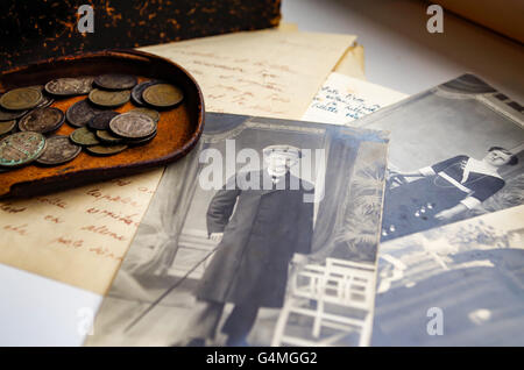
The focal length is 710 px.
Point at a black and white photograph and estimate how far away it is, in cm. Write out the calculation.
Position in the image: (255, 241)
Endpoints: (85, 343), (383, 164)
Apparent size = sqrt((383 - 85)**2 + (343 - 164)**2) = 348 px
Physical size ~ 13.0 cm
Depth = focal length * physical size / apparent size = 710 * 13.0 / 348 = 26.5 cm
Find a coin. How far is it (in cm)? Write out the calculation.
Position in the image: (70, 86)
Endpoints: (45, 89), (92, 84)
Apparent size = sqrt((92 - 45)**2 + (89 - 84)**2) = 47 px
Physical size ~ 2.1 cm
Depth = focal length * physical size / apparent size = 710 * 2.1 / 47 = 31.7 cm
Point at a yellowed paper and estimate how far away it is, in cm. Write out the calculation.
Position in the image: (260, 68)
Endpoints: (141, 49), (334, 65)
Apparent size = sqrt((334 - 141)**2 + (65 - 49)**2) = 194 px
Physical size ~ 9.7 cm
Depth = focal length * physical size / apparent size = 710 * 9.7 / 194 = 35.5 cm
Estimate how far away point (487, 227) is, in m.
0.276
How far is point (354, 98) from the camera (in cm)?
33.6
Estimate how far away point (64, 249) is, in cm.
26.2
